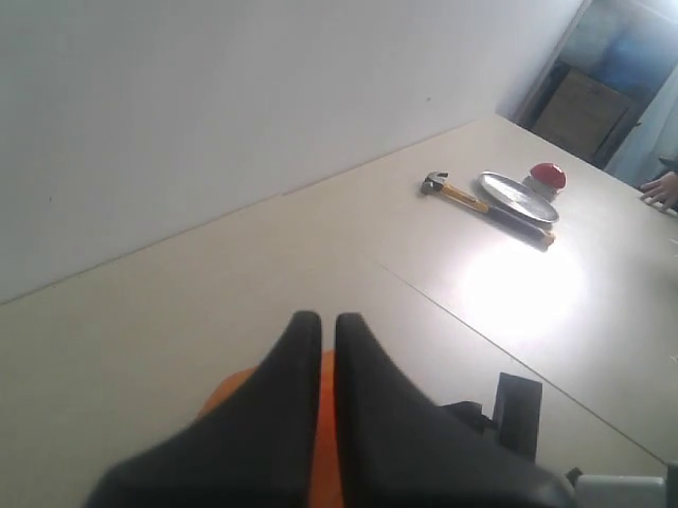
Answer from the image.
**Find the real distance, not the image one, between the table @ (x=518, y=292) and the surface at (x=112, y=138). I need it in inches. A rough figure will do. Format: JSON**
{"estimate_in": 24}

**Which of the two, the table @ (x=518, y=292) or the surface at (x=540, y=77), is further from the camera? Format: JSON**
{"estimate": "surface at (x=540, y=77)"}

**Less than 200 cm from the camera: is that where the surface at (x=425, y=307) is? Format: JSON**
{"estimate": true}

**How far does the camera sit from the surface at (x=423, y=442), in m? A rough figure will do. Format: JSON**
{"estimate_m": 0.06}

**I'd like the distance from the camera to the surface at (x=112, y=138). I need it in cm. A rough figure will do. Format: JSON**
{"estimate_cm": 45}

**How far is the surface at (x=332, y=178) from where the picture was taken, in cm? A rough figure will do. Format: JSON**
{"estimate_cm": 88}

